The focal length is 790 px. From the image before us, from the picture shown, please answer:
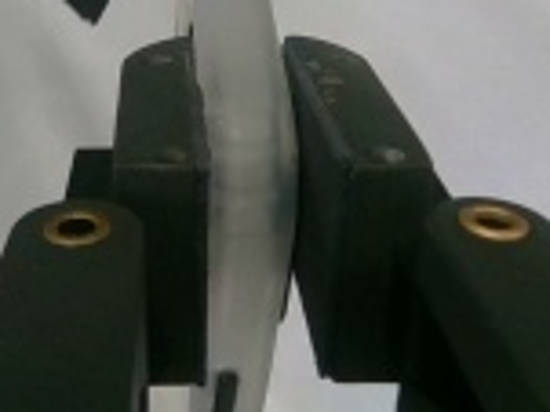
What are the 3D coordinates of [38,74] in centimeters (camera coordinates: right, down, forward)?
(-10.4, -5.8, 33.7)

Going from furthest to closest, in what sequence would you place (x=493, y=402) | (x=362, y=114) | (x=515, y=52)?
(x=515, y=52)
(x=362, y=114)
(x=493, y=402)

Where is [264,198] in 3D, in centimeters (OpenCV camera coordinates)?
(-0.1, -0.1, 9.2)

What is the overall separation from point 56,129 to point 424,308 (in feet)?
0.878

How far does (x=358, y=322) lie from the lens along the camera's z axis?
0.086 meters

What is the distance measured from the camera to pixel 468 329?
0.069m

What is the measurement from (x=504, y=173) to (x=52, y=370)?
24.0 cm

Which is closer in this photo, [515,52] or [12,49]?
[515,52]

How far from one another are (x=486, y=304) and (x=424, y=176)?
17 millimetres

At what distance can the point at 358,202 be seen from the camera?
0.080m

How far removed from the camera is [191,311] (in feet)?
0.273

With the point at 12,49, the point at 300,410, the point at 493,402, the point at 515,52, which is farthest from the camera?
the point at 12,49

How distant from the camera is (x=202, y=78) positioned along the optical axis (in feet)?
0.323

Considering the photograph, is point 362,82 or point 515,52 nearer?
point 362,82

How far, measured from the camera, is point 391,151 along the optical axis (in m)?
0.081

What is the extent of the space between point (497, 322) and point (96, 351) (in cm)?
3.1

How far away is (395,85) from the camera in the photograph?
0.982 ft

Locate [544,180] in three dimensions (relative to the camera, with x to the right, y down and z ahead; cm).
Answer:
(8.8, -0.9, 27.4)

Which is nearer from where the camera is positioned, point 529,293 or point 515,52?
point 529,293

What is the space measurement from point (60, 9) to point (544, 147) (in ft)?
0.702

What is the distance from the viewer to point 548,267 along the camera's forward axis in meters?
0.072

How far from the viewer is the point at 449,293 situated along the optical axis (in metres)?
0.072
